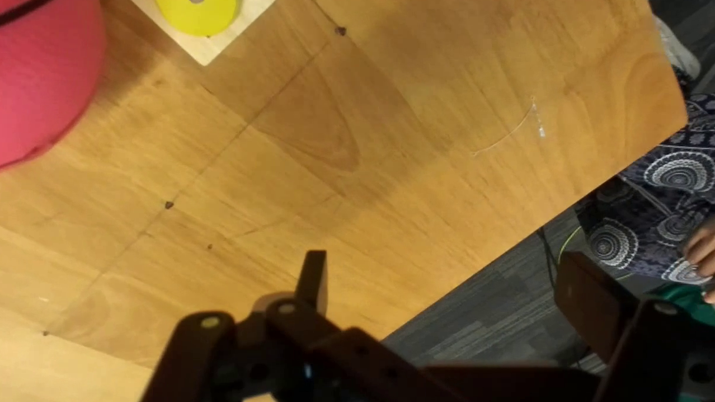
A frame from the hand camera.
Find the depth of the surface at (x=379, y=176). Its depth is about 29.6 cm.
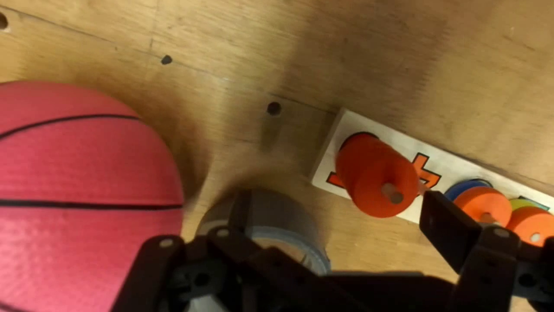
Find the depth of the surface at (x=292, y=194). Its depth is about 22.2 cm.
